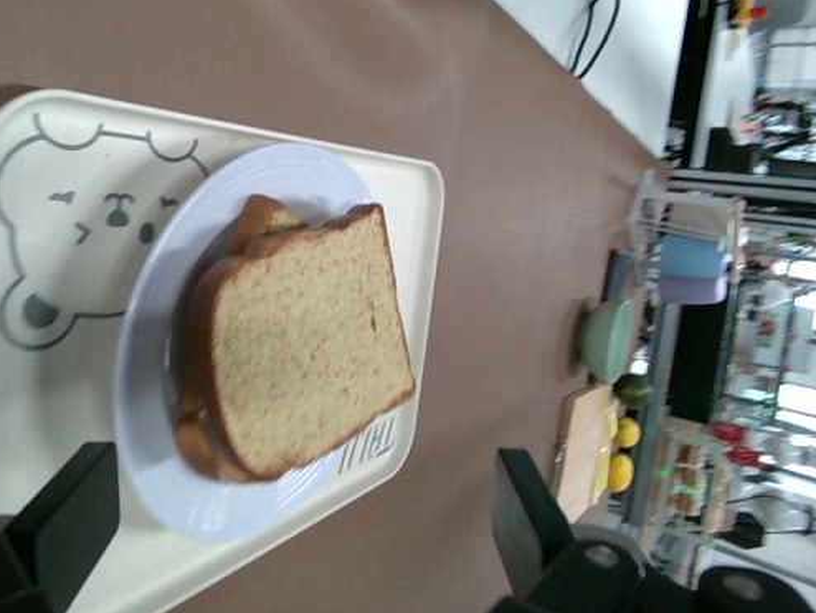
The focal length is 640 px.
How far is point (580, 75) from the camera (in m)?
0.834
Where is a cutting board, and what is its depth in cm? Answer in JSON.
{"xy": [583, 438], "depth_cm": 110.4}
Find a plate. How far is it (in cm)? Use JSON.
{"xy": [202, 506], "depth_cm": 33.1}
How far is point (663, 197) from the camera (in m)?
1.222
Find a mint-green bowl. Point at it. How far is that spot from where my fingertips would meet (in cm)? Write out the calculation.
Where the fingertips would meet: pixel (308, 482), depth ≈ 16.4 cm
Mint-green bowl: pixel (605, 331), depth ≈ 98.8 cm
Ahead = object depth - fingertip depth = 98.8 - 16.4 = 82.4 cm
Right of the fingertips ≈ 40.8 cm
Down from the fingertips ≈ 7.9 cm
Total distance = √(ahead² + right² + down²) = √(82.4² + 40.8² + 7.9²) = 92.3 cm
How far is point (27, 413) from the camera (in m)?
0.275
